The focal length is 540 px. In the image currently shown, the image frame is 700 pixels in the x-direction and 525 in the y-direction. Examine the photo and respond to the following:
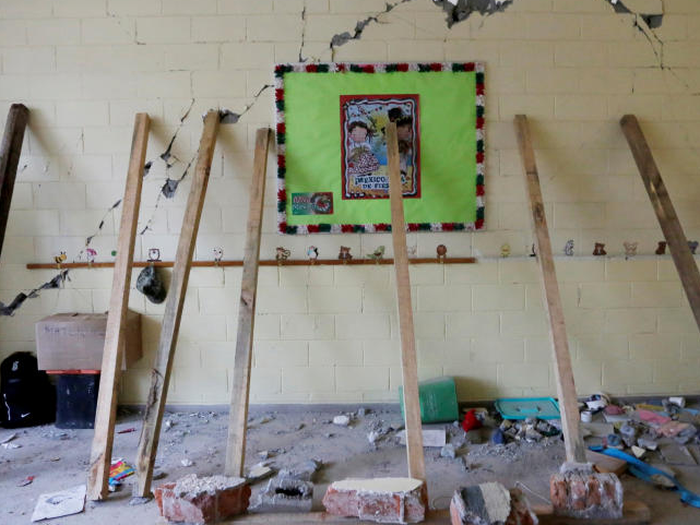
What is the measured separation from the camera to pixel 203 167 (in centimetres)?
313

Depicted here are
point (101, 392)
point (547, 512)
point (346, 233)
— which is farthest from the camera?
point (346, 233)

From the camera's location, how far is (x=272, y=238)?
3.35 metres

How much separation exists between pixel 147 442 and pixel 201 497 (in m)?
0.53

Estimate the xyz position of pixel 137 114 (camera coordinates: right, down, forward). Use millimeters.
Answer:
(-1247, -885, 3349)

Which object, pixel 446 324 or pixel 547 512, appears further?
pixel 446 324

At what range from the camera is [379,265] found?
3325mm

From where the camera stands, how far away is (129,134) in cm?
339

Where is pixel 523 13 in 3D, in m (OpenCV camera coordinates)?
(1.05, -1.49, 3.11)

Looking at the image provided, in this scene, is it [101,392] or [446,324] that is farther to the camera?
[446,324]

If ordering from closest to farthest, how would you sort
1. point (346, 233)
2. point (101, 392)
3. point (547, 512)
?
point (547, 512) → point (101, 392) → point (346, 233)

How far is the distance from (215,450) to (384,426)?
932 millimetres

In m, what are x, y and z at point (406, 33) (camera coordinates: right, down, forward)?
(0.35, -1.37, 3.17)

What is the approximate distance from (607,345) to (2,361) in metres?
3.75

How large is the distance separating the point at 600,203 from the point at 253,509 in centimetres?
253

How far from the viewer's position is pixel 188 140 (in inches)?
133

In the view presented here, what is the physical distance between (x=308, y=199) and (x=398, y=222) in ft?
2.35

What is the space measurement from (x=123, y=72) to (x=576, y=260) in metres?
2.96

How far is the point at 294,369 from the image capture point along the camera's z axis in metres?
3.42

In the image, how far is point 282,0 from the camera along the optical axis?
3.22 meters

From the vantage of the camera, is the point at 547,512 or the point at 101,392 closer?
the point at 547,512

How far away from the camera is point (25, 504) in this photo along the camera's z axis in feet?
8.51

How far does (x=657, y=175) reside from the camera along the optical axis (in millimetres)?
2876
